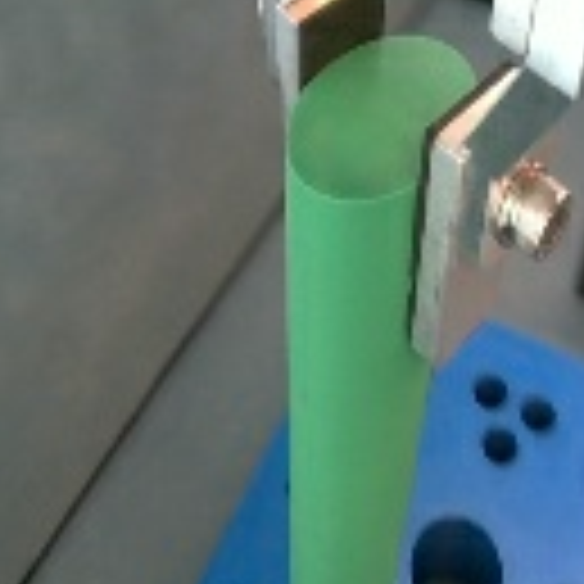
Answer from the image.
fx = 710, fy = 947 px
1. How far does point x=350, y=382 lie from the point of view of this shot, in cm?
14.3 cm
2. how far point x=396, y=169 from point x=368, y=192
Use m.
0.007 m
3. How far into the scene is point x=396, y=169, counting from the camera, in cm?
12.1 cm
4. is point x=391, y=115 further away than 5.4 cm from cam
yes
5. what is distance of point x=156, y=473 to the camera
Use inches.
16.7 in
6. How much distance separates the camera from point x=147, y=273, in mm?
462 mm
